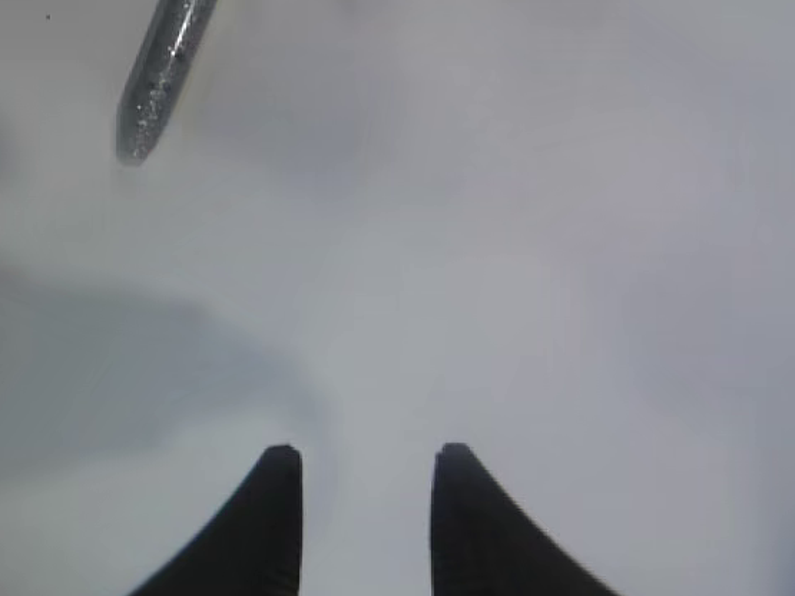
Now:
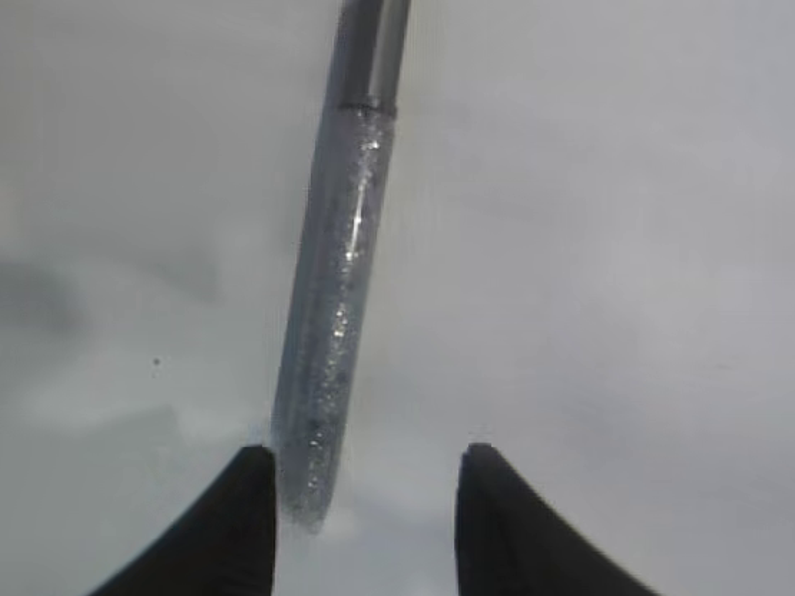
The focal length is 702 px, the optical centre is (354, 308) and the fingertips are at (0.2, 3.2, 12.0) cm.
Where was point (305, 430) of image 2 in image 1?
[143, 90]
